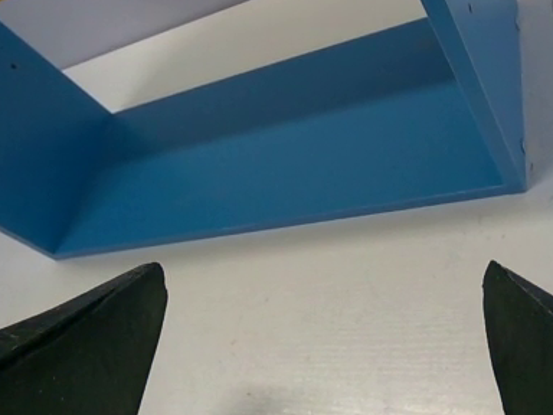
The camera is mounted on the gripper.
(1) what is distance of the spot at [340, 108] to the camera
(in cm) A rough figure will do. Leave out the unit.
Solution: 51
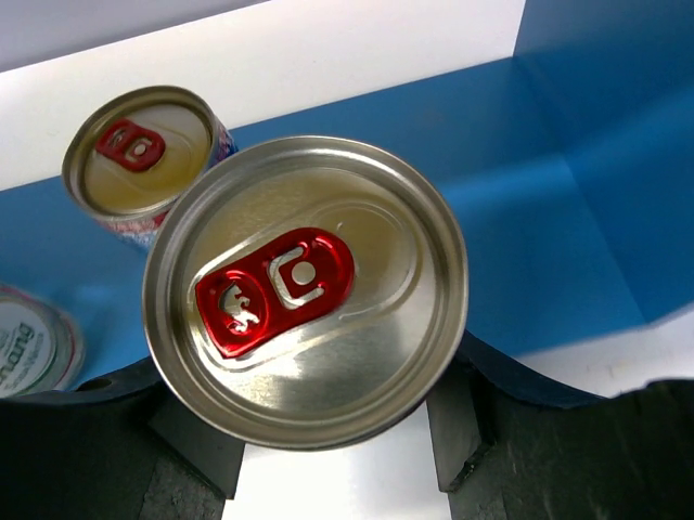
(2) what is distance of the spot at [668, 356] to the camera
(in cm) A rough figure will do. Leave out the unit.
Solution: 22
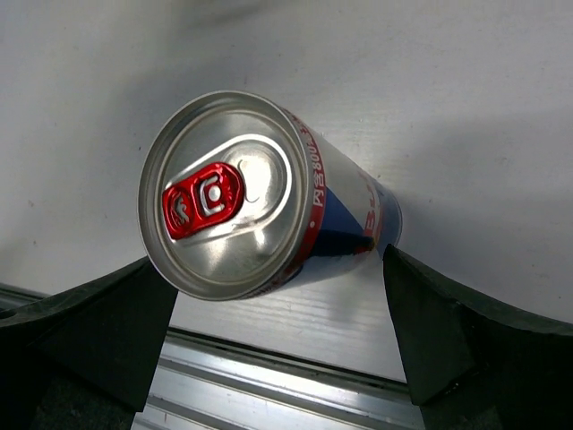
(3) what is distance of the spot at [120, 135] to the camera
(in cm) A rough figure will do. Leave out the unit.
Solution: 30
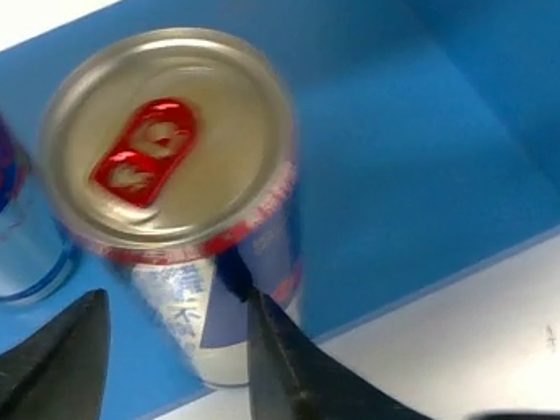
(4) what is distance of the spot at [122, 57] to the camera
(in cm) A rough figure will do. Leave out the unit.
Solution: 13
